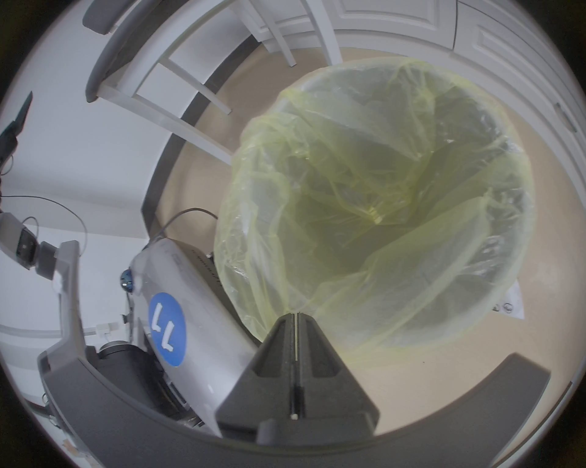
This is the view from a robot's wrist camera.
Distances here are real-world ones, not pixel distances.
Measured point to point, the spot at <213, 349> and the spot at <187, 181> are 72.3 cm apart.
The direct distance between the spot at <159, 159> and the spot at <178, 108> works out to 28.3 cm.
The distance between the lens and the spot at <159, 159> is 62.8 cm.
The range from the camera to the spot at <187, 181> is 61.7 cm.
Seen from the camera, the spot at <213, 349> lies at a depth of 12.9 cm.
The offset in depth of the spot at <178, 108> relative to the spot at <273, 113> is 44.0 cm.
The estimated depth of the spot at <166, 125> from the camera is 21.5 cm.
